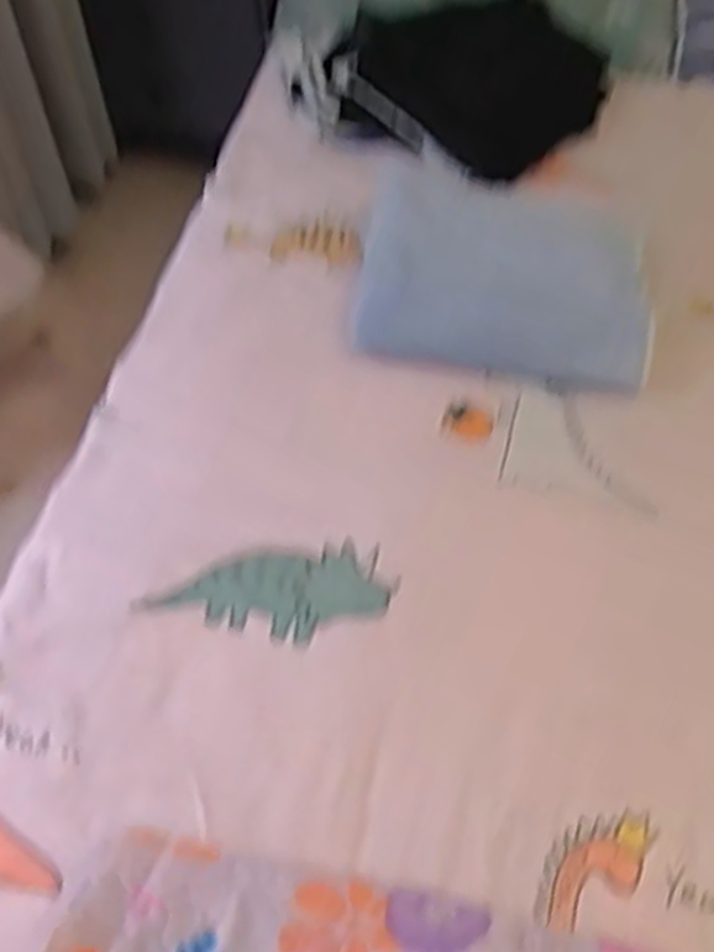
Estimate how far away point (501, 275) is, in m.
1.25
